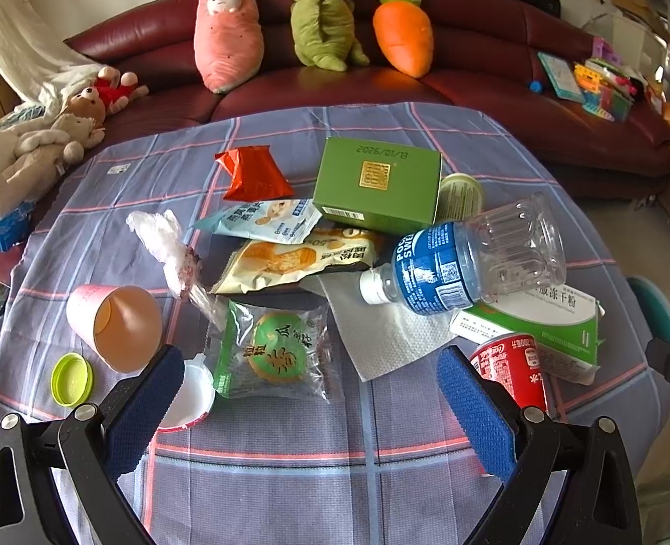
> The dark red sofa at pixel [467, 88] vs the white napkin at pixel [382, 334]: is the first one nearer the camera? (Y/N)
N.
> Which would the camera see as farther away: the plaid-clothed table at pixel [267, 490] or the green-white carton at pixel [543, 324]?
green-white carton
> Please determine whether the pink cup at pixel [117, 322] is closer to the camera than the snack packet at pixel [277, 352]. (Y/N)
N.
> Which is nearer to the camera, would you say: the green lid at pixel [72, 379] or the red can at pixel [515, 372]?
red can
